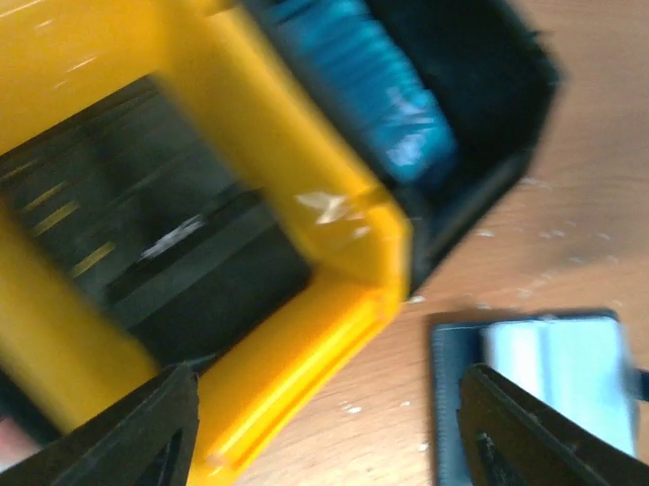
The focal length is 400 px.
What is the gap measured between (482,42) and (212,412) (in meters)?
0.216

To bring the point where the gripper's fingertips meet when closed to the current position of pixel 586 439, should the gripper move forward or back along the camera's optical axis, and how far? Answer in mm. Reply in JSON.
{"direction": "back", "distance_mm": 36}

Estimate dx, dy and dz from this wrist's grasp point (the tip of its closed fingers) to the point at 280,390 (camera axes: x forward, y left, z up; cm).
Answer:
(6.2, 1.8, -2.3)

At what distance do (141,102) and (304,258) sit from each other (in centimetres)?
11.4

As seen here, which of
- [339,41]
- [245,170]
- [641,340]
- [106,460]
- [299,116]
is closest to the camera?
[106,460]

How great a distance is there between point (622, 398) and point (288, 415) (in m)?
0.246

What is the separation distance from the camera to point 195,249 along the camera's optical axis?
0.195m

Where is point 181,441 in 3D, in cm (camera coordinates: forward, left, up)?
(9.1, 3.3, -4.6)

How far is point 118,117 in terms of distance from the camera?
0.193m

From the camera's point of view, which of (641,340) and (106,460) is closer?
(106,460)

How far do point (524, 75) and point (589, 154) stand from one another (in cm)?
15.3

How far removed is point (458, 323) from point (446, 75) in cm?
14.7

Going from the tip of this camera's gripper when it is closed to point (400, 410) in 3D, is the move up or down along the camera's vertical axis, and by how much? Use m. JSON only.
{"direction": "down", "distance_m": 0.061}

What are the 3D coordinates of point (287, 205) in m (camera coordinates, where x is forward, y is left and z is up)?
(0.194, 0.016, 0.019)

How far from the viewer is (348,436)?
215 millimetres

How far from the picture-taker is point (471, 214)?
0.205 metres

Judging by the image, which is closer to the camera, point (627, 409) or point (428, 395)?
point (428, 395)

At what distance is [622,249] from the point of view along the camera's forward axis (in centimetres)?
30.1

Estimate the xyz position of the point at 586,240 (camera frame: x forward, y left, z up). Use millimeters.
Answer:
(290, -196, 3)

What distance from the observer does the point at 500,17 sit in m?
0.186

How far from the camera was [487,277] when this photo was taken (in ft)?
0.844

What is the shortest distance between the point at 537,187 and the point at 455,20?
0.452 ft

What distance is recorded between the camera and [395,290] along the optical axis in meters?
0.177

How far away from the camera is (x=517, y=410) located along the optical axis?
71 millimetres

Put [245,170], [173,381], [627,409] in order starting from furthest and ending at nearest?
[627,409], [245,170], [173,381]

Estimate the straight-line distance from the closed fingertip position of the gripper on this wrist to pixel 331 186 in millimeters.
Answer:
82

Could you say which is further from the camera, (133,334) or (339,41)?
(339,41)
